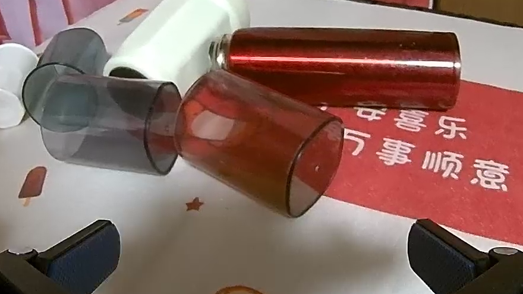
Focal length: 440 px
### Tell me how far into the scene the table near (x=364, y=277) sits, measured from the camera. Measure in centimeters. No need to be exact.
23 cm

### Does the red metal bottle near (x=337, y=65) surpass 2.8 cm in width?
yes

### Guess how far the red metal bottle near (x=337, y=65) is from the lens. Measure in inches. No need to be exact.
13 in

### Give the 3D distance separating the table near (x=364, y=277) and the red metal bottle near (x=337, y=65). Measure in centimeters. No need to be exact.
16 cm

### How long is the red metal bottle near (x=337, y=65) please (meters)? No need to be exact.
0.18 m

